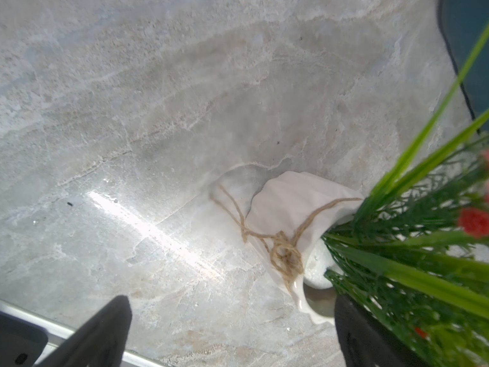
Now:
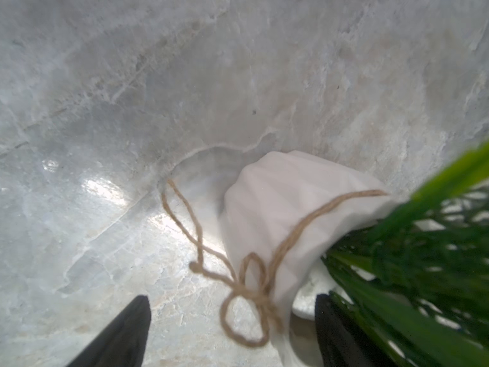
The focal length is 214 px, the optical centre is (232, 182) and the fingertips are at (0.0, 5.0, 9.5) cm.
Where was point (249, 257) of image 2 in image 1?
[279, 233]
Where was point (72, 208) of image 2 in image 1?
[149, 198]
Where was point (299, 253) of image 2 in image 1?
[312, 230]
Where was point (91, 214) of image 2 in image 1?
[160, 204]
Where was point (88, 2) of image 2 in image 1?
[184, 69]
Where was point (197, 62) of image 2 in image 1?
[245, 108]
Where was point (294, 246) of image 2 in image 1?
[309, 226]
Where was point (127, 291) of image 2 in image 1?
[174, 267]
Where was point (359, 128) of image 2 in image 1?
[350, 160]
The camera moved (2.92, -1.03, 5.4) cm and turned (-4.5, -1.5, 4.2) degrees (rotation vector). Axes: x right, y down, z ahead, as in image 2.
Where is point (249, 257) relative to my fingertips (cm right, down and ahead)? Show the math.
Same point in image 1: (279, 233)
Lens distortion: small
Without the rotation = (279, 233) rotated by (4.5, 1.5, -4.2) degrees = (287, 212)
Parallax in y = 212 - 257 = -45 px
Pixels from centre = 212 - 182 = 30 px
Depth = (focal length * move down - pixels from centre * move ahead) / parallax = (214 * (-1.03) - 30 * 5.4) / (-45) = (-220.42 - 162) / (-45) = -382.42 / (-45) = 8.5 cm
Right of the camera ~ 0.7 cm
Down from the camera ~ 2.8 cm
From the fingertips = (right, down, depth) - fingertips = (0.7, 2.8, 8.5) - (0.0, 5.0, 9.5) = (0.7, -2.2, -1.0) cm
Between the fingers? no
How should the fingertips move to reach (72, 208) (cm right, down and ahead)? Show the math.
Same point in image 1: (149, 198)
Lens distortion: small
Without the rotation = (149, 198) rotated by (4.5, 1.5, -4.2) degrees = (156, 187)
Parallax in x = 156 - 72 = 84 px
Pixels from centre = 156 - 232 = -76 px
Depth = (focal length * move right - pixels from centre * move ahead) / parallax = (214 * 2.92 - (-76) * 5.4) / 84 = (624.88 - (-410.4)) / 84 = 1035.28 / 84 = 12.3 cm
Right of the camera = (x - centre x) * depth / focal length = (72 - 232) * 12.3 / 214 = -9.2 cm
Down from the camera = (y - centre y) * depth / focal length = (208 - 182) * 12.3 / 214 = 1.5 cm
From the fingertips = (right, down, depth) - fingertips = (-9.2, 1.5, 12.3) - (0.0, 5.0, 9.5) = (-9.2, -3.5, 2.8) cm
Between the fingers? no
